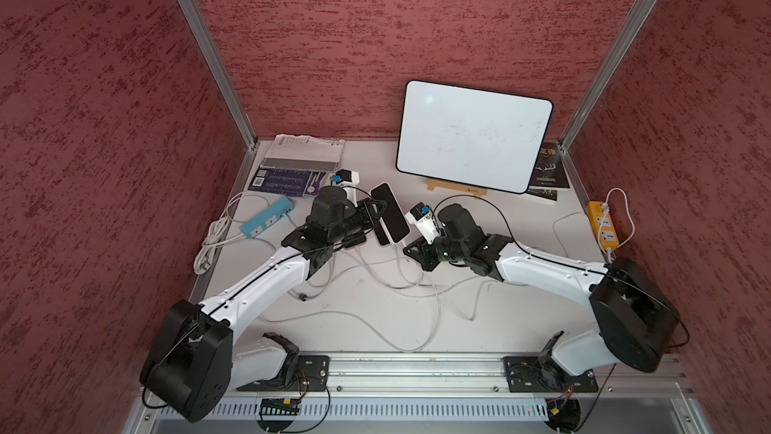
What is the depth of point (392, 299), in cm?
87.5
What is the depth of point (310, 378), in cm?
74.2
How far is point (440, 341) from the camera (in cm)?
80.9
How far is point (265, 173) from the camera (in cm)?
109.8
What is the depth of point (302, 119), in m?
1.205
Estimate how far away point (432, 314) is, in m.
0.832
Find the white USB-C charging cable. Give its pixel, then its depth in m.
(435, 332), 0.799 m
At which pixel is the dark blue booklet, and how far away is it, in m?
(299, 182), 1.069 m
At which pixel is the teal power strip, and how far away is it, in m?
(251, 229), 0.951 m
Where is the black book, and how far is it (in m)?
(548, 178), 1.091 m
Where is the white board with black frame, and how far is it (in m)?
(494, 140), 0.969 m
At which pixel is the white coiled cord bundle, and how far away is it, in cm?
(200, 264), 91.6 cm
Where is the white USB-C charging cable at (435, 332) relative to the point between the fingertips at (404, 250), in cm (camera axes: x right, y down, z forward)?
7.5, 19.0, -4.1
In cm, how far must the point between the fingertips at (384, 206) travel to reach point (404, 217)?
6.3
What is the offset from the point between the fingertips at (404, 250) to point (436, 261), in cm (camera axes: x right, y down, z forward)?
7.3, 0.9, -7.3
